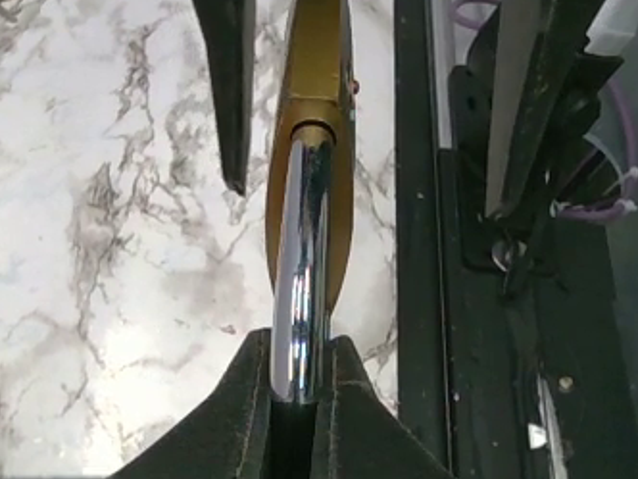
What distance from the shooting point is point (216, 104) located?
0.178 m

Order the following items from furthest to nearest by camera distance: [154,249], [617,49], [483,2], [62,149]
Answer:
[483,2] > [62,149] > [154,249] > [617,49]

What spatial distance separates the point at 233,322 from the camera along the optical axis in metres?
0.478

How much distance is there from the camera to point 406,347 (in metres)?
0.489

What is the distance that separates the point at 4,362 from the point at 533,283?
34.8 cm

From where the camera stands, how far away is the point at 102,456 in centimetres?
41.8

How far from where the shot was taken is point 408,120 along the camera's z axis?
1.975 feet

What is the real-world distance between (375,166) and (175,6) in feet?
0.725

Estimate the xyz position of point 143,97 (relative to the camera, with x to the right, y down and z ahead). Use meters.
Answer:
(-0.131, -0.106, 0.569)

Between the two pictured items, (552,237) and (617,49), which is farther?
(552,237)

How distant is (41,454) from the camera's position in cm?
41.4

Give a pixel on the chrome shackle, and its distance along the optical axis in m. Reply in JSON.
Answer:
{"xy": [296, 287], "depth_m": 0.114}

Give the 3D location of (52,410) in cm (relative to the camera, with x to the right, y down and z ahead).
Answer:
(-15.1, 9.7, 42.8)

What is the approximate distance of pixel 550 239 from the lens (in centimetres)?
55.1

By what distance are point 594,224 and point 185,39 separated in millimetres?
353

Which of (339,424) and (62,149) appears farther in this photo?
(62,149)

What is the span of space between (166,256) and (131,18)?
0.229 meters

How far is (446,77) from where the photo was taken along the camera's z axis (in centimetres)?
63.6
